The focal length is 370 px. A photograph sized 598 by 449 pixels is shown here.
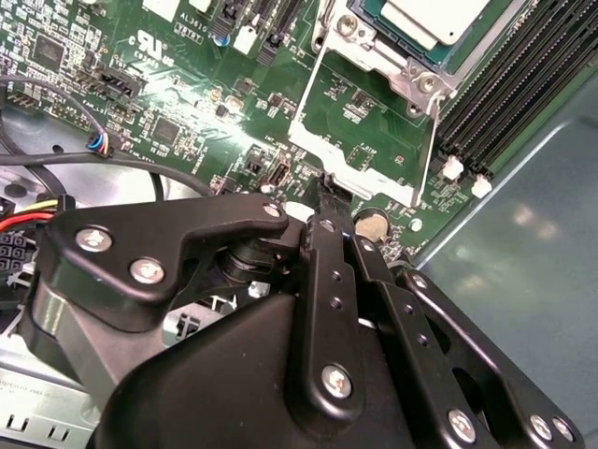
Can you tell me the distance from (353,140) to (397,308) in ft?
0.381

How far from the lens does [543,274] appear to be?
17.9 cm

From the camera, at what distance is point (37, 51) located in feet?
0.535

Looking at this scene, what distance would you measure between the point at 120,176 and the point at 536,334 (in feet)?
0.829

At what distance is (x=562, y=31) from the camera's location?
163 mm

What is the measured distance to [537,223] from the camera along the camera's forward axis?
0.559 feet

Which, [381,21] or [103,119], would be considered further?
[103,119]

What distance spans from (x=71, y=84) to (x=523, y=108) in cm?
21.9

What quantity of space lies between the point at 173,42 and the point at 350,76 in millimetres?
82

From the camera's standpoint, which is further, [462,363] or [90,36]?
[90,36]

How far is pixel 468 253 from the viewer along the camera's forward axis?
0.199 meters

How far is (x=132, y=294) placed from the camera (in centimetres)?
6.5

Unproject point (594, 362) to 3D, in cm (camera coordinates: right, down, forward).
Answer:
(18.5, 8.7, 22.8)

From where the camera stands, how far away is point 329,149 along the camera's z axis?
0.183 m

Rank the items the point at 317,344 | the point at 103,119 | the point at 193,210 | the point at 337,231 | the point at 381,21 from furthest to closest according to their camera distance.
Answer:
the point at 103,119, the point at 381,21, the point at 337,231, the point at 193,210, the point at 317,344

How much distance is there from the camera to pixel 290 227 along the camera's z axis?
0.421ft

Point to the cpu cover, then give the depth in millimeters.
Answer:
[308,121], 185 millimeters

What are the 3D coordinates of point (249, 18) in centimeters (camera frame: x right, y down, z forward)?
(-2.0, -8.4, 15.1)

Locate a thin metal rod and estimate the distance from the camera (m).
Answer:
(431, 144), 0.185 m
